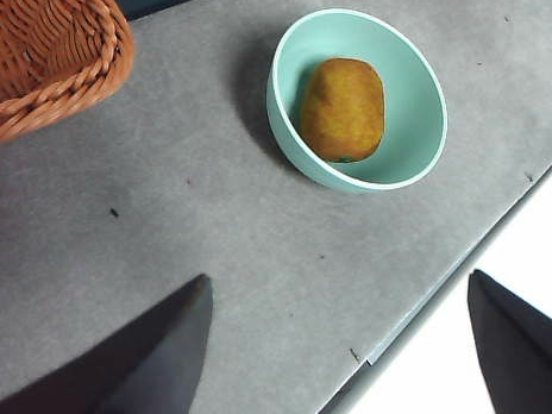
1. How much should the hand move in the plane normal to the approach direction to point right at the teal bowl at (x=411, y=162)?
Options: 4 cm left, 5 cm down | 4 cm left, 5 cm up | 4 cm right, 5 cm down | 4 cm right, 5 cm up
4 cm right, 5 cm down
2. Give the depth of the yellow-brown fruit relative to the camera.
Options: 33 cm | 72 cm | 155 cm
33 cm
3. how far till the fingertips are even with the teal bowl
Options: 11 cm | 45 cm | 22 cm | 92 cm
22 cm
